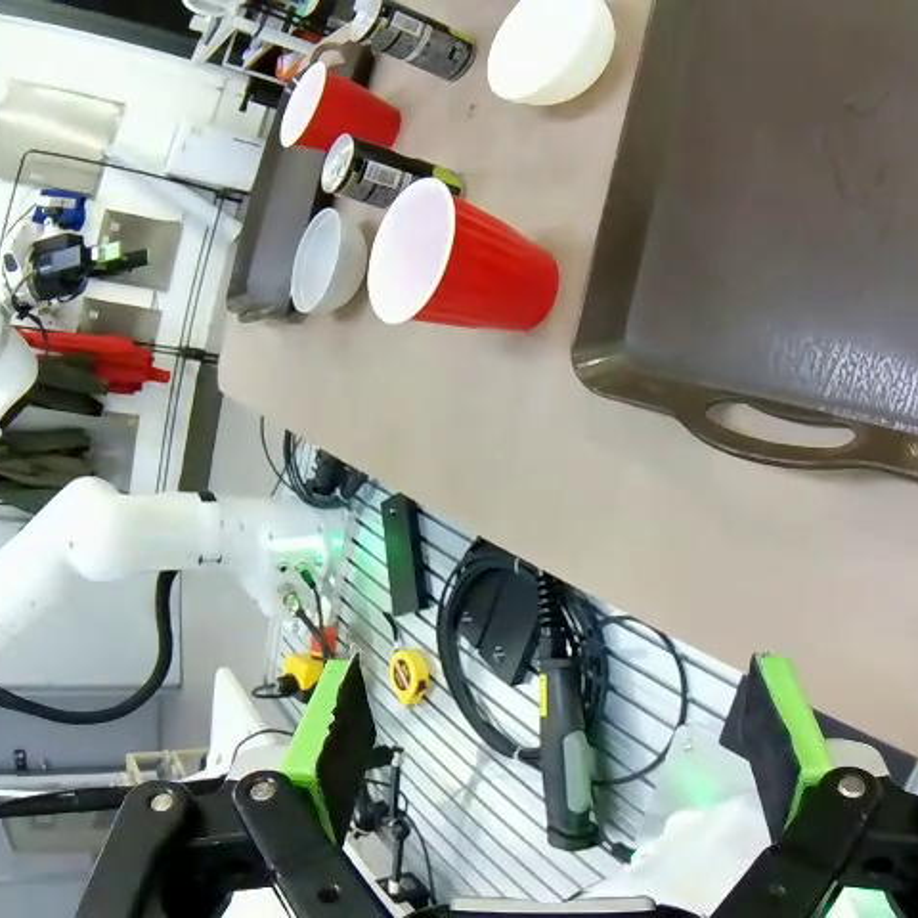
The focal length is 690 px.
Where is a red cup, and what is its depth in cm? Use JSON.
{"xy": [450, 266], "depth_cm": 40.3}
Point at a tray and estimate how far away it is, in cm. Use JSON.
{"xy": [846, 234], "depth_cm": 32.2}
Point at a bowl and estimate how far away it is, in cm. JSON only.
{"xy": [331, 257], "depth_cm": 69.2}
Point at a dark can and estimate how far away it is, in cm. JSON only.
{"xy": [370, 173], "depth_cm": 51.1}
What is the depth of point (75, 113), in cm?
272.2
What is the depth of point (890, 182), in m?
0.303
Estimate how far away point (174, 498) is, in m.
0.883
